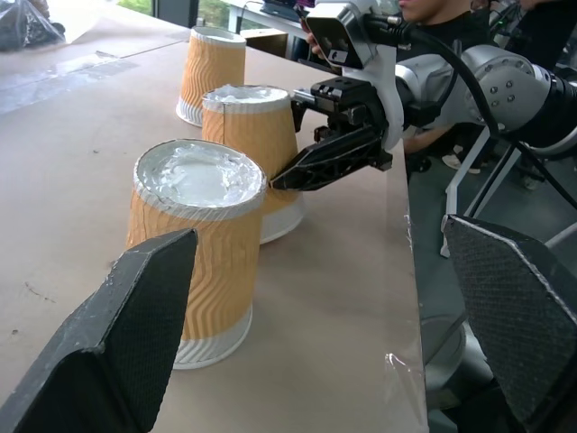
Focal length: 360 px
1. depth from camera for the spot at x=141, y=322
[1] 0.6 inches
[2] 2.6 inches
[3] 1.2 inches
[2]
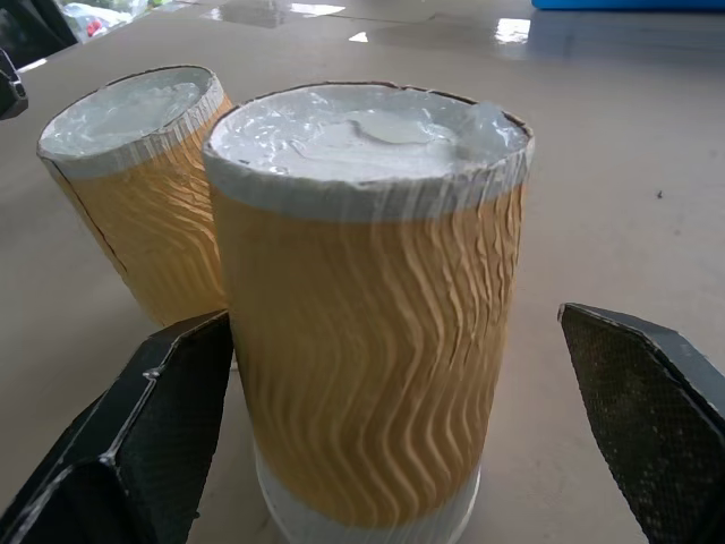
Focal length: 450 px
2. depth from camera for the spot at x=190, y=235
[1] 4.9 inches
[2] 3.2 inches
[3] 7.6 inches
[1]
